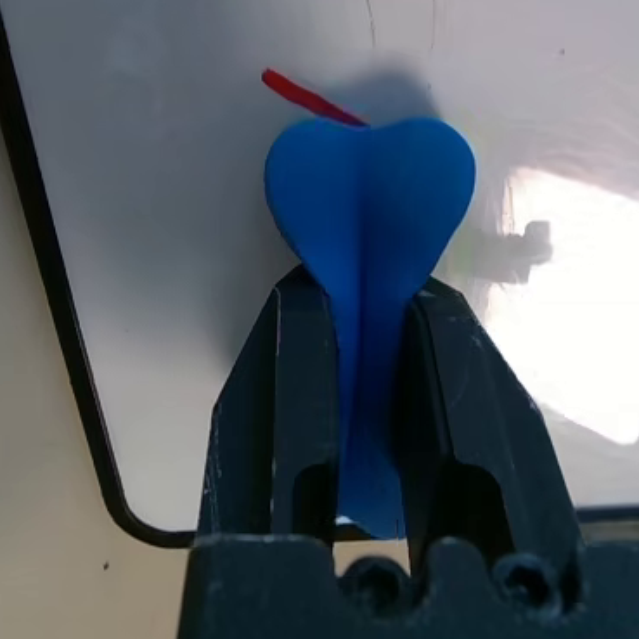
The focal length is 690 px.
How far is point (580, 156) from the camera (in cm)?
12.7
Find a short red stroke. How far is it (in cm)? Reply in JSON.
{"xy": [307, 97], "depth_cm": 12.1}
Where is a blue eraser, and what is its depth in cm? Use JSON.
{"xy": [367, 200], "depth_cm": 10.8}
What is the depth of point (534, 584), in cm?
6.3
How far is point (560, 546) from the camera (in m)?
0.070
